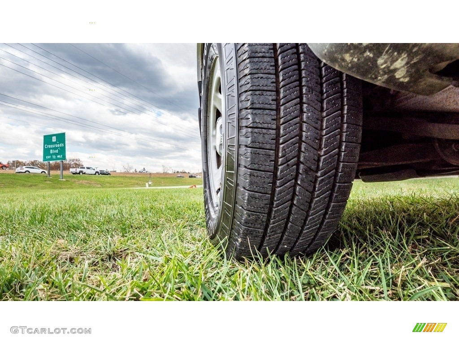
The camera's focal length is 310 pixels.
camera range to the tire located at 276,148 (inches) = 37.0
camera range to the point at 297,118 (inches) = 36.6
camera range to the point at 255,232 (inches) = 40.6
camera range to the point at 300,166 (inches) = 37.7
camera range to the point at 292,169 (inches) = 37.6
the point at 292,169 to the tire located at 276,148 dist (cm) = 8.6
